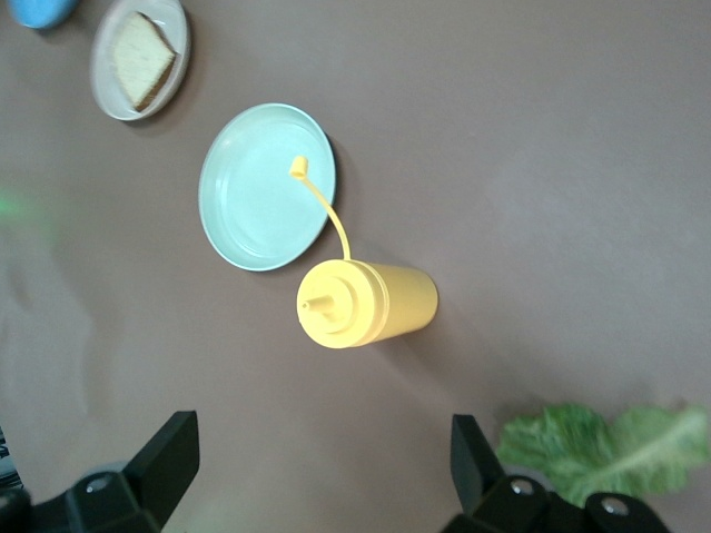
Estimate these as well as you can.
Operator: Tell me the distance from the camera to the yellow squeeze bottle at (367, 302).
Robot: Approximately 28.7 centimetres
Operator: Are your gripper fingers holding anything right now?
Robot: No, nothing
Operator: how far away is the spot at pixel (482, 240) from the camera in this shot
Robot: Approximately 41.4 centimetres
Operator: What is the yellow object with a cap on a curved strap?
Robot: A squeeze bottle
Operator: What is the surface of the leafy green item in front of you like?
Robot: Crinkled, with pale veins
Operator: From the camera, how far is the green lettuce leaf at (600, 450)?
Robot: Approximately 34.9 centimetres
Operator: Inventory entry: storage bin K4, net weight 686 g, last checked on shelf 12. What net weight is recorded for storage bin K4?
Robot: 686 g
Operator: what is distance between the yellow squeeze bottle at (367, 302) and the green lettuce leaf at (600, 450)
Robot: Approximately 23.9 centimetres
